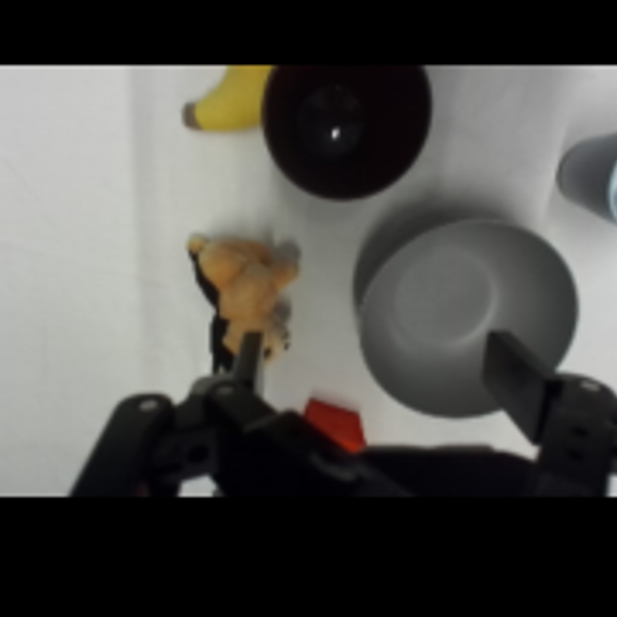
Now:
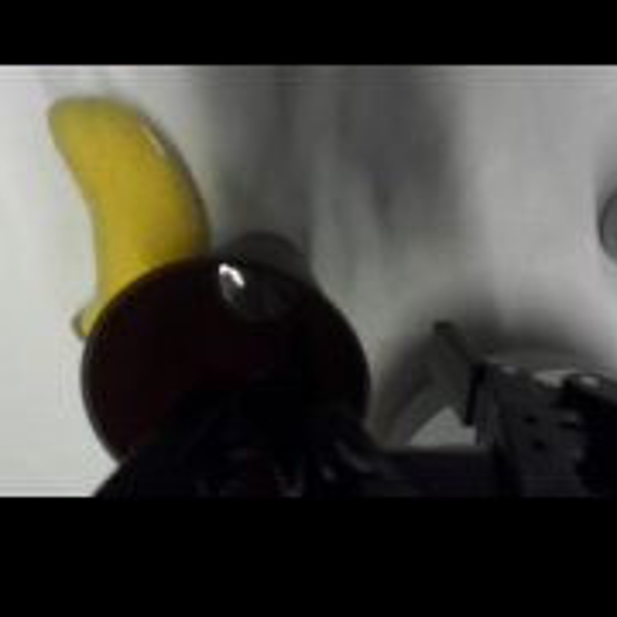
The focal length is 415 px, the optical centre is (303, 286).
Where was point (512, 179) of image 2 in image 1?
[517, 111]
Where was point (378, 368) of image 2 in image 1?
[385, 220]
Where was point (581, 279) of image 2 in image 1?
[536, 197]
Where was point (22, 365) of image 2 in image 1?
[127, 131]
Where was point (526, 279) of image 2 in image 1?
[503, 185]
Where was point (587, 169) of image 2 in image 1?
[564, 121]
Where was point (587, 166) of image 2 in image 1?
[565, 118]
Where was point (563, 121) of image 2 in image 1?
[561, 82]
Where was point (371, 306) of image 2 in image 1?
hidden
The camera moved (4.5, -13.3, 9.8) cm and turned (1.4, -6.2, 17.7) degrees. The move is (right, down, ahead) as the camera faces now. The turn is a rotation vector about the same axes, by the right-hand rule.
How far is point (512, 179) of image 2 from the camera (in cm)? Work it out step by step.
Same point in image 1: (517, 111)
Lens distortion: small
With the camera's turn undone = (517, 111) rotated by (-1.4, 6.2, -17.7) degrees = (507, 47)
Disparity in y = 47 - 179 = -132 px
Pixels from centre = 47 - 286 = -239 px
Depth = (focal length · move down - pixels from centre · move ahead) / disparity = (415 · (-13.3) - (-239) · 9.8) / (-132) = (-5519.5 - (-2342.2)) / (-132) = -3177.3 / (-132) = 24.1 cm
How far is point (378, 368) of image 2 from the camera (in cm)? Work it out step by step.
Same point in image 1: (385, 220)
Lens distortion: small
With the camera's turn undone = (385, 220) rotated by (-1.4, 6.2, -17.7) degrees = (408, 200)
Disparity in y = 200 - 368 = -168 px
Pixels from centre = 200 - 286 = -86 px
Depth = (focal length · move down - pixels from centre · move ahead) / disparity = (415 · (-13.3) - (-86) · 9.8) / (-168) = (-5519.5 - (-842.8)) / (-168) = -4676.7 / (-168) = 27.8 cm
